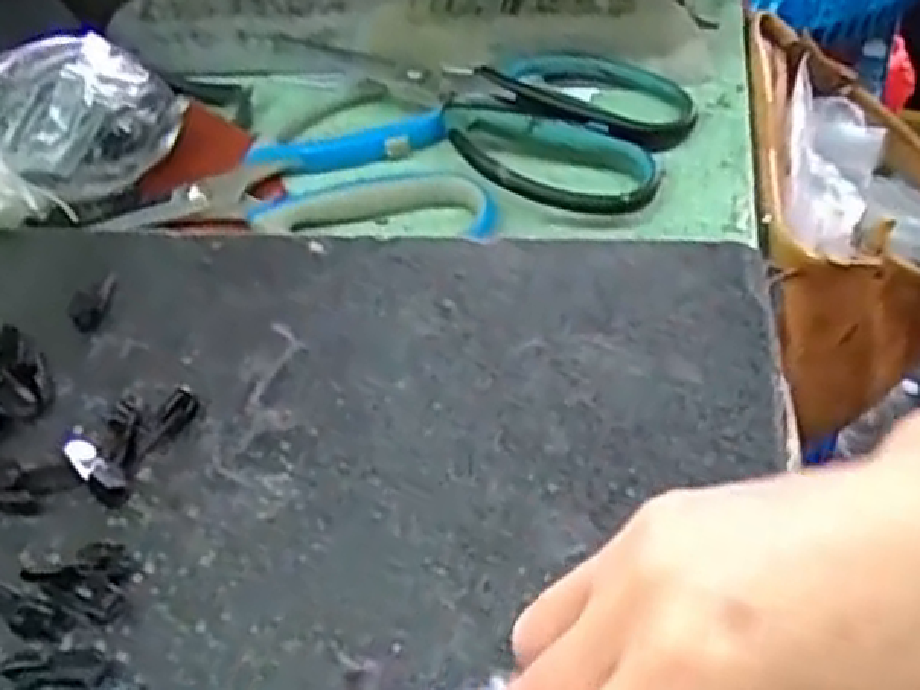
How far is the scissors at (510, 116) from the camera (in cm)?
49.6
